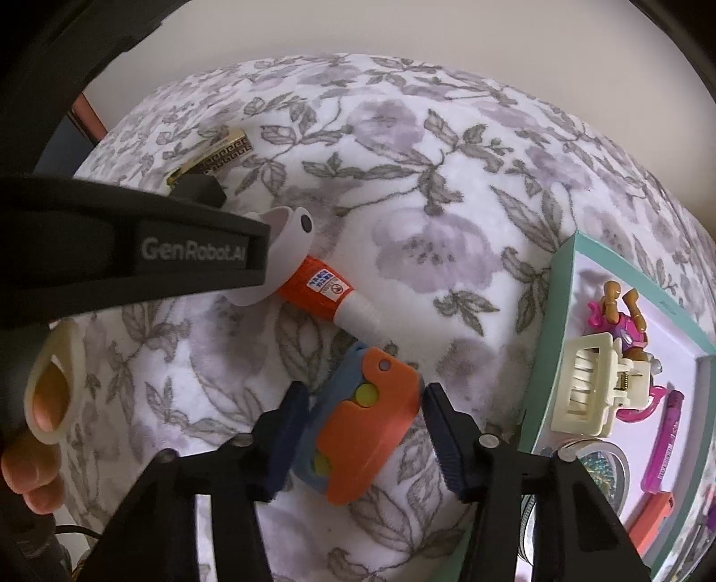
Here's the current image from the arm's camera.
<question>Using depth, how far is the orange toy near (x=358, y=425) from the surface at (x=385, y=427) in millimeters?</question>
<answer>11mm</answer>
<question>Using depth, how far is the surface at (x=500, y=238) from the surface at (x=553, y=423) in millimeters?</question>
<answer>114mm</answer>
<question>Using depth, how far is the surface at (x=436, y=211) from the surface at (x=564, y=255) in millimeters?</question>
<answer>84mm</answer>
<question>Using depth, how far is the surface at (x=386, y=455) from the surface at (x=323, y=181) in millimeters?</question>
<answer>172mm</answer>
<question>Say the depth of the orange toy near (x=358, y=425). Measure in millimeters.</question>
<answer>108mm</answer>
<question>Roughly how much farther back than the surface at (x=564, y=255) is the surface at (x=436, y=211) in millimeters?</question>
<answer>36mm</answer>
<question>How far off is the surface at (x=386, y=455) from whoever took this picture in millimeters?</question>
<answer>107mm</answer>
